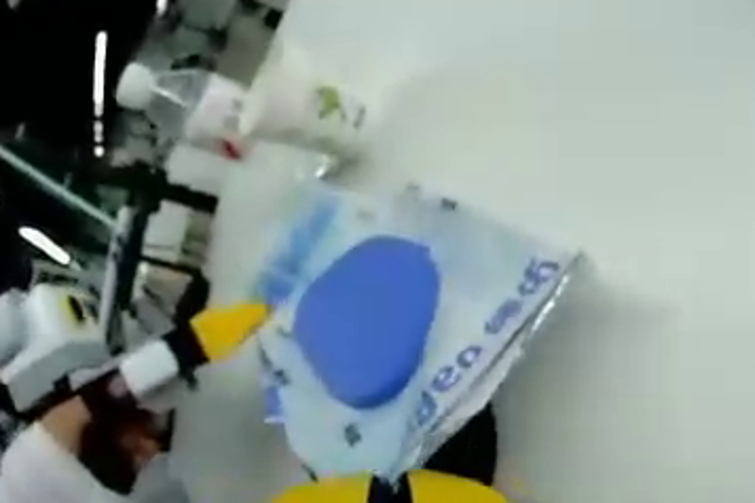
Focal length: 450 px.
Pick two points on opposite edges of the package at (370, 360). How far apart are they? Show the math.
Actual span ≈ 12.4 cm
Opposite edges: (315, 471), (451, 201)
Apparent span = √((451 − 315)² + (471 − 201)²) = 302 px
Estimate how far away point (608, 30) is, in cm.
15.0
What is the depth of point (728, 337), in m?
0.095
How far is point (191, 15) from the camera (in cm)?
373.1
